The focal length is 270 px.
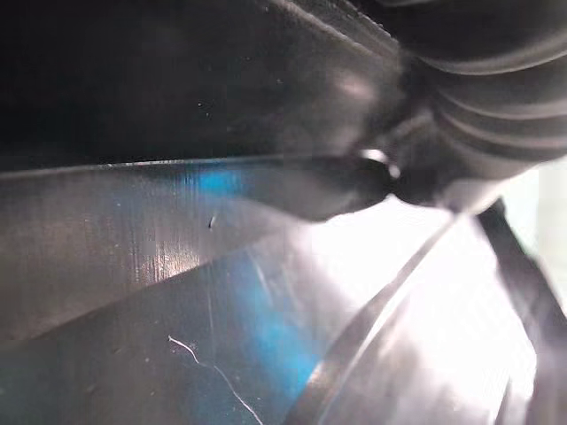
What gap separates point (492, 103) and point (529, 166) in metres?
0.023

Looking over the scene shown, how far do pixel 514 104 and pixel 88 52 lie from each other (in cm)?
7.8

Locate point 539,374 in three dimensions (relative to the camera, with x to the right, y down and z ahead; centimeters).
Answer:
(13.9, 8.6, 14.9)

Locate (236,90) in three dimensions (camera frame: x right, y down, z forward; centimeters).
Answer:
(-1.3, -3.0, 6.2)

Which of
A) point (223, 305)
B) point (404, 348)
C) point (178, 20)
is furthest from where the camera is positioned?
point (404, 348)

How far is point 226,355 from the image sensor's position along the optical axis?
0.252ft

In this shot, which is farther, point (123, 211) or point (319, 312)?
point (319, 312)

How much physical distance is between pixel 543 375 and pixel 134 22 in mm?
231

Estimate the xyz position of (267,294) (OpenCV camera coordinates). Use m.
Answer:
(-0.008, 0.024, 0.087)

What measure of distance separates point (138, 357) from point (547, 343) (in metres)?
0.214

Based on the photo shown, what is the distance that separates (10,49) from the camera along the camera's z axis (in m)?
0.040

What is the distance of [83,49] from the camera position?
0.045 metres

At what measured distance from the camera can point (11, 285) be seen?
0.168ft

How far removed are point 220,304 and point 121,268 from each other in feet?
0.090

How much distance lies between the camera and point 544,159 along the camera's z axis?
0.202 ft

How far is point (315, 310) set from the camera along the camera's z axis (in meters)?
0.097

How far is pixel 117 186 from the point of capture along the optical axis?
0.062 meters

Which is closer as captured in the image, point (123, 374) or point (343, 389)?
point (123, 374)

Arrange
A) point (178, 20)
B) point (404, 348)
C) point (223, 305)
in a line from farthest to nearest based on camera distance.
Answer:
point (404, 348)
point (223, 305)
point (178, 20)

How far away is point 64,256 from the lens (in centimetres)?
5.7

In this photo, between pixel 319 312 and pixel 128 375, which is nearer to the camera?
pixel 128 375

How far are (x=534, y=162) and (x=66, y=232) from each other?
106 millimetres

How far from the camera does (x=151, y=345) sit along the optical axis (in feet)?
0.218
